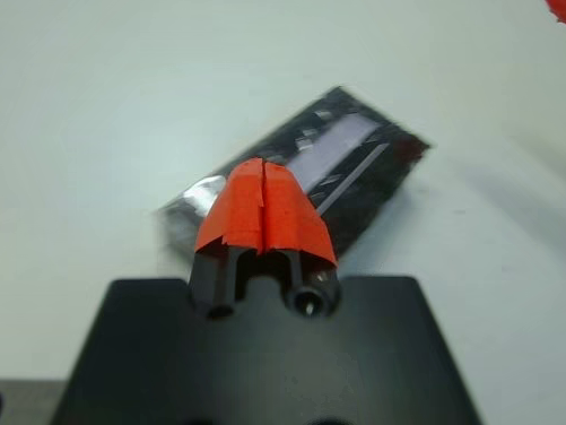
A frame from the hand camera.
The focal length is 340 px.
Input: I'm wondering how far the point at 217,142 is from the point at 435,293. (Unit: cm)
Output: Approximately 11.3cm
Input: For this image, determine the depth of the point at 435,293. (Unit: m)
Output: Approximately 0.142m
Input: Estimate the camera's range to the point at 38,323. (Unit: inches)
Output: Approximately 3.9in
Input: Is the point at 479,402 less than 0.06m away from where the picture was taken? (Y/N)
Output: N
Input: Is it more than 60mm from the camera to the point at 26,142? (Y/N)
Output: Y
